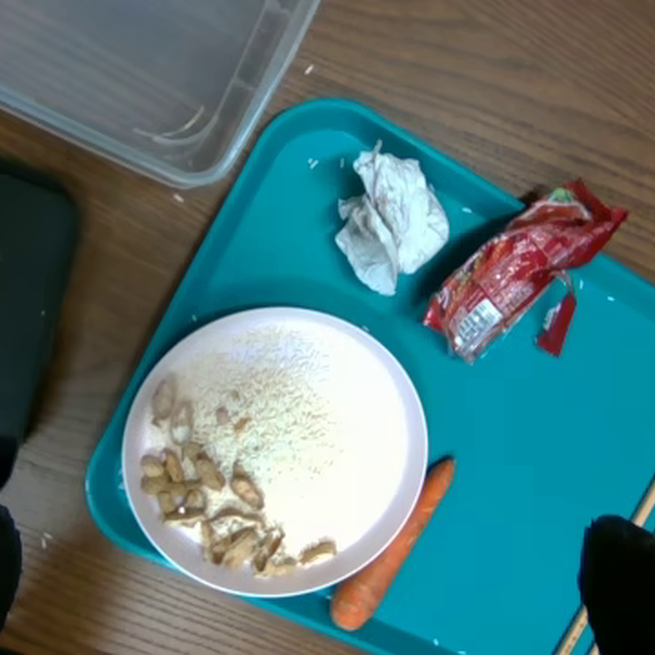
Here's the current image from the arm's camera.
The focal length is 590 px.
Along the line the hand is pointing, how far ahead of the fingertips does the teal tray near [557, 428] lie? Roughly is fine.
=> Around 26 centimetres.
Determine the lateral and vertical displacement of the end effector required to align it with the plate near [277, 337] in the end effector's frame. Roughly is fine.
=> Left 1 centimetre; down 9 centimetres.
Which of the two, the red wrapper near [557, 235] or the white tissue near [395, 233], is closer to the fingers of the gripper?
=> The white tissue.
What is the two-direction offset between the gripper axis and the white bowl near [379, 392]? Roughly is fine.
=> Right 5 centimetres; down 13 centimetres.
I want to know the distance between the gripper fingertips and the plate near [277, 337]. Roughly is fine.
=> Around 26 centimetres.
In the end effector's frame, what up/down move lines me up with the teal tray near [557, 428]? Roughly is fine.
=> Down 17 centimetres.
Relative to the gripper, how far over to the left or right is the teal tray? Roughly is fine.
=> Right 17 centimetres.
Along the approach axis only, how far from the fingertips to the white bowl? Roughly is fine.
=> Around 24 centimetres.
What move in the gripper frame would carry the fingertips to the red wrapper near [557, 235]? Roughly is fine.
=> Right 15 centimetres; down 3 centimetres; forward 27 centimetres.
